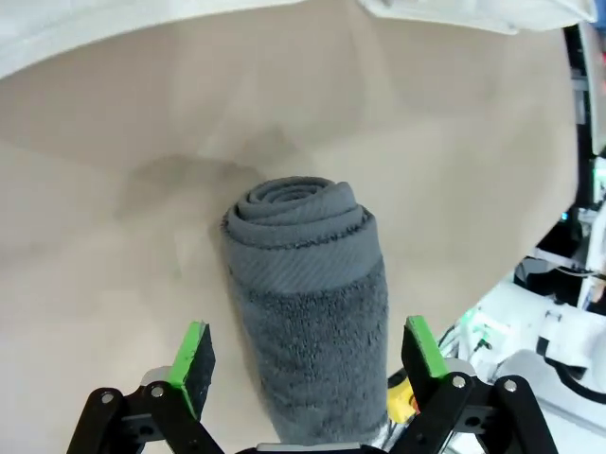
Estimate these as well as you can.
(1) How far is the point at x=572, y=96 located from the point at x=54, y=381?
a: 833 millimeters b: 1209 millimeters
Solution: a
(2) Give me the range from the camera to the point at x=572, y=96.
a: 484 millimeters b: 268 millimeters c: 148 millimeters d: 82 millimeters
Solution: a
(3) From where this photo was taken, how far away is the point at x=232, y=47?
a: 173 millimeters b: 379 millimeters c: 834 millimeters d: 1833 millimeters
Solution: a
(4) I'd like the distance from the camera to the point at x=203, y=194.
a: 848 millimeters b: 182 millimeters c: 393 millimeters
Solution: b
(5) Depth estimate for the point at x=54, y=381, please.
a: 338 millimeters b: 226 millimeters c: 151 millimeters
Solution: c
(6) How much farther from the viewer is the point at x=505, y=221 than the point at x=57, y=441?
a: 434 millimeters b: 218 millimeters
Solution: b
